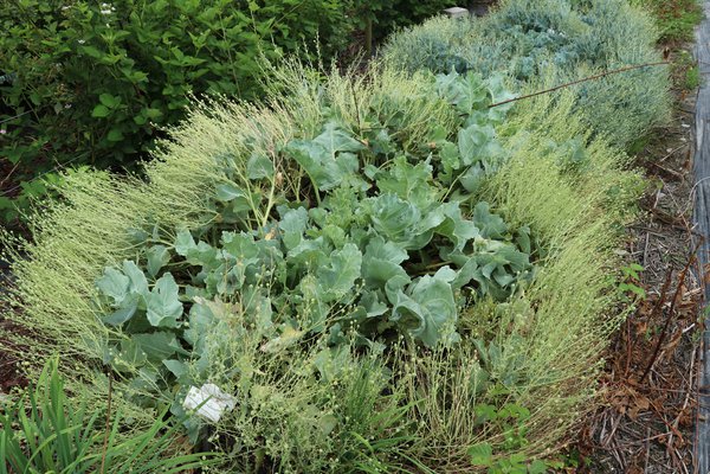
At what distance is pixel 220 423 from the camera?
70.7 inches

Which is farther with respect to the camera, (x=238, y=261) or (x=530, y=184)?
(x=530, y=184)

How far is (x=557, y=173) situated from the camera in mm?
2939

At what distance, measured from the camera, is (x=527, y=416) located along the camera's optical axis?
74.8 inches

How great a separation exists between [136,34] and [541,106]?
2239 mm

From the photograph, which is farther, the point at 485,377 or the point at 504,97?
the point at 504,97

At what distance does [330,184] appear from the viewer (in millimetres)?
2656

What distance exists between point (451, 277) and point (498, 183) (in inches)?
30.4

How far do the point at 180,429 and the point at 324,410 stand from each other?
45cm

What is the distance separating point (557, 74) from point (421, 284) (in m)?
2.82

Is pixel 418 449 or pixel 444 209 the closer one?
pixel 418 449

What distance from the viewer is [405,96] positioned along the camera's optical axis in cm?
321

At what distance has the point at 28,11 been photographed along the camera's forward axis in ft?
10.8

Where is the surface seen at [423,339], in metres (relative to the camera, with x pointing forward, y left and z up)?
(2.10, -0.23, -0.35)

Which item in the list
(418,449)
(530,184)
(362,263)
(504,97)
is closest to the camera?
(418,449)

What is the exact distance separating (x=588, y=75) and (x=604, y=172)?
4.14ft

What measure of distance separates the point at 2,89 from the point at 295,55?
1.80 m

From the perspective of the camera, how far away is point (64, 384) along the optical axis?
1.89 metres

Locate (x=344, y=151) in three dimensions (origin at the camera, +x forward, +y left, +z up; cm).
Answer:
(287, 5, 40)

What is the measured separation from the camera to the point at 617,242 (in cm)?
307

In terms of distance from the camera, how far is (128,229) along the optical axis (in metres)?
2.51

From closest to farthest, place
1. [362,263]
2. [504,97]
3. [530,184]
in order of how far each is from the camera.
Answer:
[362,263] < [530,184] < [504,97]

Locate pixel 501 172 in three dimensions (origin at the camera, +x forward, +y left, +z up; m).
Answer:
(2.78, -0.66, 0.29)
